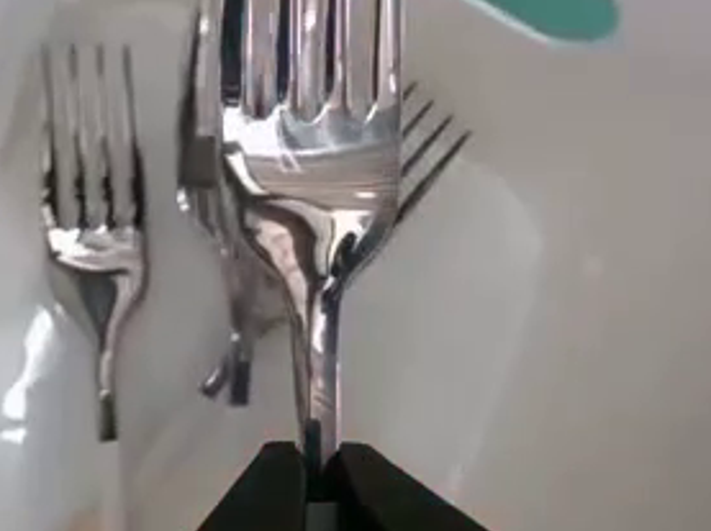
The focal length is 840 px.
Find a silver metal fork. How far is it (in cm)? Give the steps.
Position in the image: (314, 121)
Edge pixels: (225, 177), (400, 181)
Span in pixels = sqrt((400 - 225)**2 + (181 - 177)**2) = 175 px
Real span ~ 2.2 cm
Depth = focal length * real span / span in pixels = 840 * 2.2 / 175 = 10.6 cm
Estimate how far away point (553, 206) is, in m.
0.205
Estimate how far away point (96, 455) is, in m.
0.176
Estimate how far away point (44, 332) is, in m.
0.177
